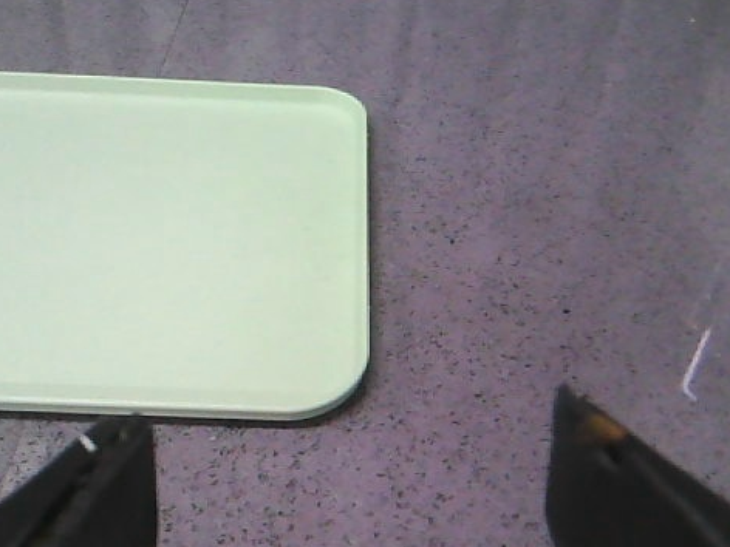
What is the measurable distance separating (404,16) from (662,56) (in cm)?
19.5

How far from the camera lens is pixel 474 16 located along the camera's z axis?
0.610 m

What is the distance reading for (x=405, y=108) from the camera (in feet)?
1.633

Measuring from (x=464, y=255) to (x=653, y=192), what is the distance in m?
0.129

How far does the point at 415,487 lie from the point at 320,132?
0.249 meters

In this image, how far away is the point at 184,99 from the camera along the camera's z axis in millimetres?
484

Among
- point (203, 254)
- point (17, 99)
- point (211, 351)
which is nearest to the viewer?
point (211, 351)

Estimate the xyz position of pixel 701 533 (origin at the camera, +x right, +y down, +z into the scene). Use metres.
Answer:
(0.033, 0.026, 0.079)

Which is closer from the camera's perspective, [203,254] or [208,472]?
[208,472]

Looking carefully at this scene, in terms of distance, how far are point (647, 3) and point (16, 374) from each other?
1.867ft

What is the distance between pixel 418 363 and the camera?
1.099 ft

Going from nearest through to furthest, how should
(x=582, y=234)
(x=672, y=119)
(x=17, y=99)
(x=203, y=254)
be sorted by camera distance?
(x=203, y=254), (x=582, y=234), (x=17, y=99), (x=672, y=119)

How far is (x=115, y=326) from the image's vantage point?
0.339 m

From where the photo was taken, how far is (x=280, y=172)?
43.4 cm

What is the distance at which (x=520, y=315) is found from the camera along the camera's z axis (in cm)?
36.1

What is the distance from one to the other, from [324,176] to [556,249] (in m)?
0.134

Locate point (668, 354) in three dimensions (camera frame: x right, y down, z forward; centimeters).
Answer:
(13.5, 3.6, 34.8)

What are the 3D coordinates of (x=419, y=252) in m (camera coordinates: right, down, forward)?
(0.028, -0.011, 0.391)

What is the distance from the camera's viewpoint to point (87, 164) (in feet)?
1.402

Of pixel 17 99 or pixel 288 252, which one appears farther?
pixel 17 99

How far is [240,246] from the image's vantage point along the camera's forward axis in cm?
38.3

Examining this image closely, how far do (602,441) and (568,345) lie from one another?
257 millimetres

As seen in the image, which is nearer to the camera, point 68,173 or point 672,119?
point 68,173
